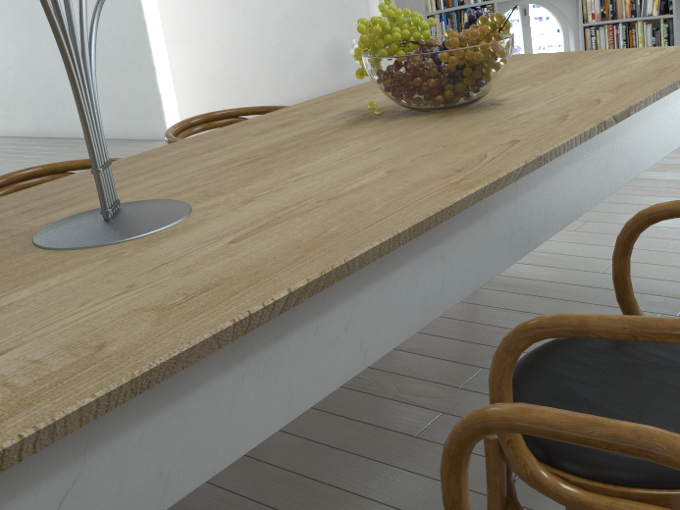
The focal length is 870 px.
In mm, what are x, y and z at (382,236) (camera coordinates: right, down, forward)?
(58, -25, 1195)

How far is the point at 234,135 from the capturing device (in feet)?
7.00

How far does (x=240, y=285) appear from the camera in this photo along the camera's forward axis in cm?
109

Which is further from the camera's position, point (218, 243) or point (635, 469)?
point (218, 243)

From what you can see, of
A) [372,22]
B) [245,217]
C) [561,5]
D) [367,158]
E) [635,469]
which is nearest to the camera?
[635,469]

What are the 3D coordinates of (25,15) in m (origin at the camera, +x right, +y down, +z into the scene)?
(-2.84, -2.16, 7.76)

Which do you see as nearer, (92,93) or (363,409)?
(92,93)

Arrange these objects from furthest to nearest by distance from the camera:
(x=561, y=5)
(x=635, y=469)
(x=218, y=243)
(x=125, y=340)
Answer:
(x=561, y=5), (x=218, y=243), (x=635, y=469), (x=125, y=340)

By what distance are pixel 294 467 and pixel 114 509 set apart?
1.27m

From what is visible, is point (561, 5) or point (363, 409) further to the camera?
point (561, 5)

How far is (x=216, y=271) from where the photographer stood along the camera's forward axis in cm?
116

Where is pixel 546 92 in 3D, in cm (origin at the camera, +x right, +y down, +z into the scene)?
(50, -39, 208)

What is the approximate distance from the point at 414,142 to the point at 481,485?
0.80 metres

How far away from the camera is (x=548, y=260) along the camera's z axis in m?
3.25

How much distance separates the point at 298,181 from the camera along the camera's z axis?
1574 mm

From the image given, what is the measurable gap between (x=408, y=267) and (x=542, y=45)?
86.5 ft

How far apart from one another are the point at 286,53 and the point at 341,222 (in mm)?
6673

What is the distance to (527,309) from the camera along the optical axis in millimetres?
2857

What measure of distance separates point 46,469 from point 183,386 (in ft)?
0.58

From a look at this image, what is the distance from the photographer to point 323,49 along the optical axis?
8083 millimetres

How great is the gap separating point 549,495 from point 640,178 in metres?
3.16

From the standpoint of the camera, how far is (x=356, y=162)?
5.44 ft

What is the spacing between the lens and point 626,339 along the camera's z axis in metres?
1.06
